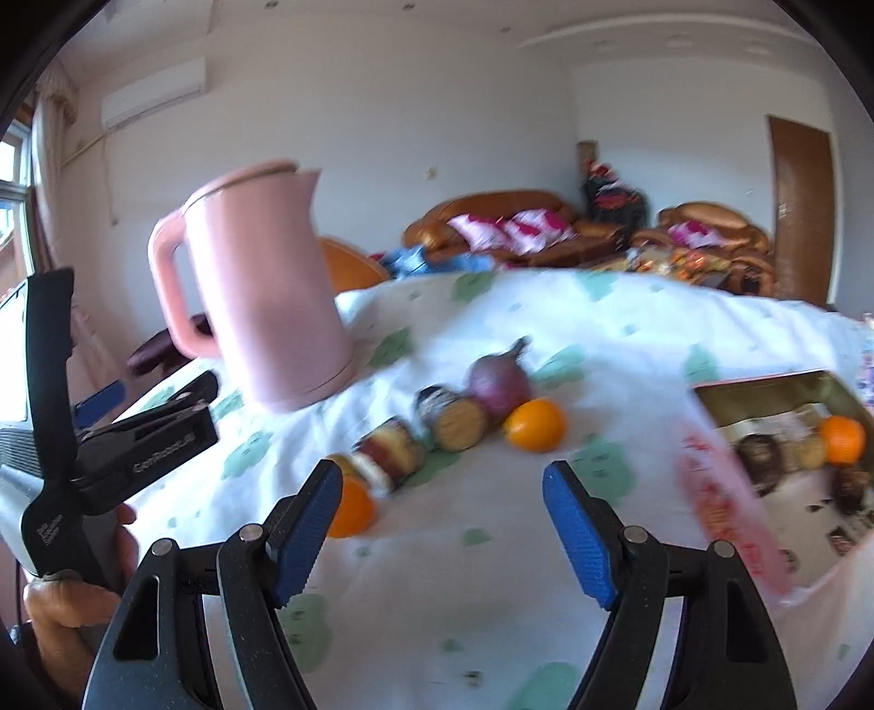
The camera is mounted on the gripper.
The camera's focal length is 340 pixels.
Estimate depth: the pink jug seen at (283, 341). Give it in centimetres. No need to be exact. 28cm
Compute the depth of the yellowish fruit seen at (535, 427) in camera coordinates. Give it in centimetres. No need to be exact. 20cm
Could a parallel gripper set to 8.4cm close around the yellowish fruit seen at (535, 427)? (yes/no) Yes
